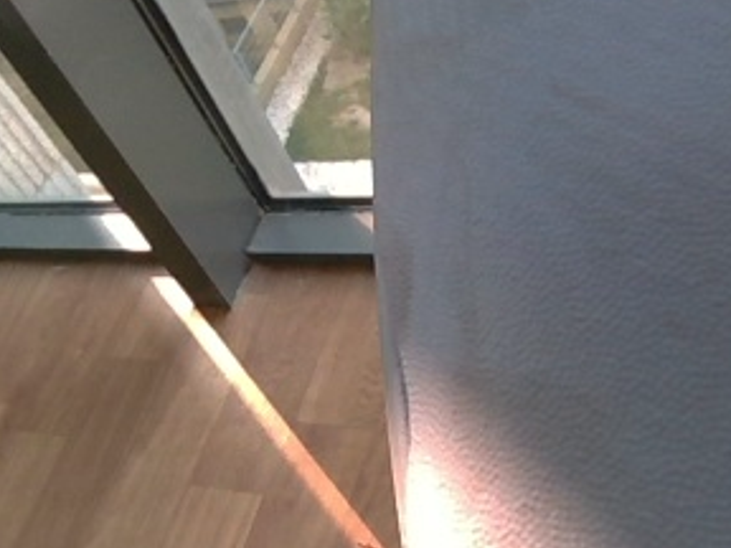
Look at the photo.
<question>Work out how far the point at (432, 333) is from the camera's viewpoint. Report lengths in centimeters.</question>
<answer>7.4 centimeters</answer>
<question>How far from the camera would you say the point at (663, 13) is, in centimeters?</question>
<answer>7.9 centimeters</answer>
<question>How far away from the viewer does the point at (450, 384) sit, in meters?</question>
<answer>0.072 meters</answer>
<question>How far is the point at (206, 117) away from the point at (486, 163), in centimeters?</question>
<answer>114.9 centimeters</answer>
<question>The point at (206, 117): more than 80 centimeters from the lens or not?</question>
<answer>yep</answer>
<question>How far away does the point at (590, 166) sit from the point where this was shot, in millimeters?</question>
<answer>74 millimeters</answer>
